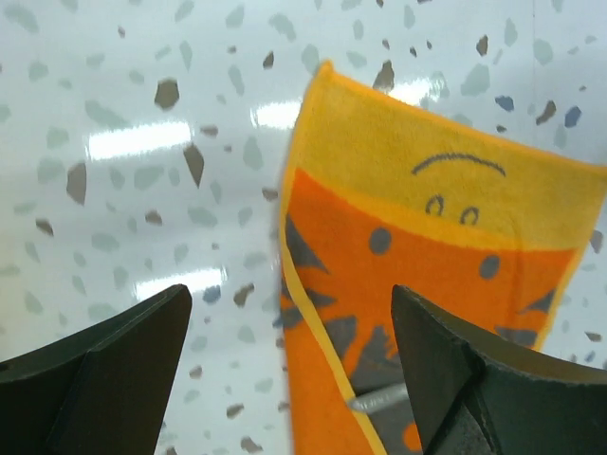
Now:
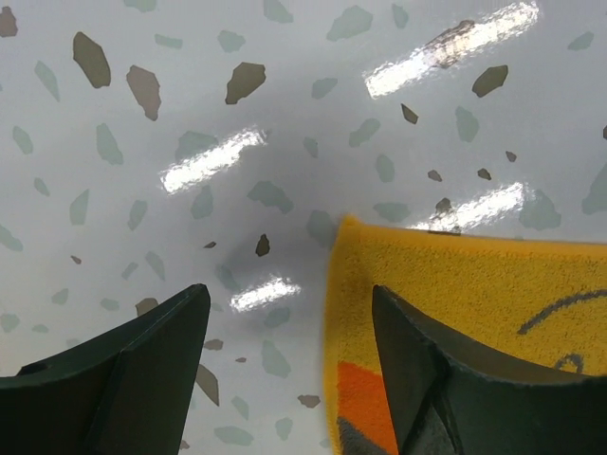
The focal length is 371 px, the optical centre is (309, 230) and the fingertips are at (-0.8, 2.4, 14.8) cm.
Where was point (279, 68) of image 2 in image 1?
out of view
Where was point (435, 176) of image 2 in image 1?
[386, 44]
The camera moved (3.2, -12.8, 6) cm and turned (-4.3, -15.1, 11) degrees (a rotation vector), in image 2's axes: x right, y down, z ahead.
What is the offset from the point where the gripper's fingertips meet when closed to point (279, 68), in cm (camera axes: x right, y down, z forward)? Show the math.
In image 1: out of view, so can't triangulate
Depth by eye ≈ 14.0 cm
Right of the camera = (x - centre x) * depth / focal length = (279 - 309) * 14.0 / 371 = -1.1 cm
Down from the camera = (y - centre y) * depth / focal length = (68 - 230) * 14.0 / 371 = -6.1 cm
Offset = (right, down, depth) - fingertips = (-1.1, -6.1, 14.0) - (-0.8, 2.4, 14.8) = (-0.3, -8.5, -0.8) cm
Between the fingers? no
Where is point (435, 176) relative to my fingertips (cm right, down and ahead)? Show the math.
In image 1: (386, 44)
Lens distortion: small
With the camera's turn undone = (386, 44) rotated by (4.3, 15.1, -11) degrees = (455, -33)
Disparity in y = -33 - 176 = -209 px
Pixels from centre = -33 - 230 = -263 px
Depth = (focal length * move down - pixels from centre * move ahead) / disparity = (371 * (-12.8) - (-263) * 6) / (-209) = (-4748.8 - (-1578)) / (-209) = -3170.8 / (-209) = 15.2 cm
Right of the camera = (x - centre x) * depth / focal length = (435 - 309) * 15.2 / 371 = 5.2 cm
Down from the camera = (y - centre y) * depth / focal length = (176 - 230) * 15.2 / 371 = -2.2 cm
Offset = (right, down, depth) - fingertips = (5.2, -2.2, 15.2) - (-0.8, 2.4, 14.8) = (6.0, -4.6, 0.4) cm
Between the fingers? no
